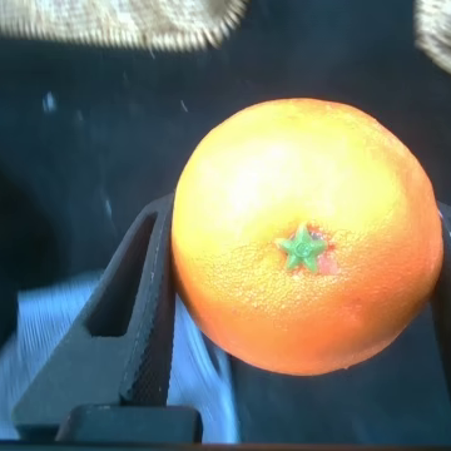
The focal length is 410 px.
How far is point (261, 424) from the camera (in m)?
0.205
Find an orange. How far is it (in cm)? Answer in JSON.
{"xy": [303, 300], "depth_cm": 9.2}
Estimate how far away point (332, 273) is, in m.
0.091
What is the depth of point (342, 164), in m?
0.094
